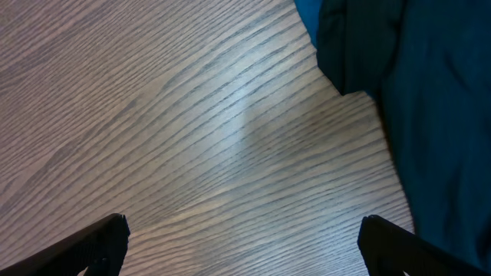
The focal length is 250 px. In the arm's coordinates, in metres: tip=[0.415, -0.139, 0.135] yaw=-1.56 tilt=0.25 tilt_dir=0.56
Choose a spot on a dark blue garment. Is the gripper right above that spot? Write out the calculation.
Dark blue garment: at (430, 115)
Where the gripper would land: (264, 142)
Gap right in the picture ≈ 0.129 m
Gap up in the picture ≈ 0.031 m
Picture right, in the arm's axes = (cos(yaw), sin(yaw)) = (cos(-1.56), sin(-1.56)) = (0.011, -1.000)
Picture up, in the arm's axes = (-sin(yaw), cos(yaw)) = (1.000, 0.011)
Move = gap right · picture right + gap up · picture up = 0.129 · (0.011, -1.000) + 0.031 · (1.000, 0.011) = (0.032, -0.129) m
New position = tip + move = (0.415, -0.139) + (0.032, -0.129) = (0.447, -0.268) m
Length of the move = √(0.032² + (-0.129)²) = 0.133 m
Lined up (within 0.02 m)? 0.133 ≥ 0.02, so no
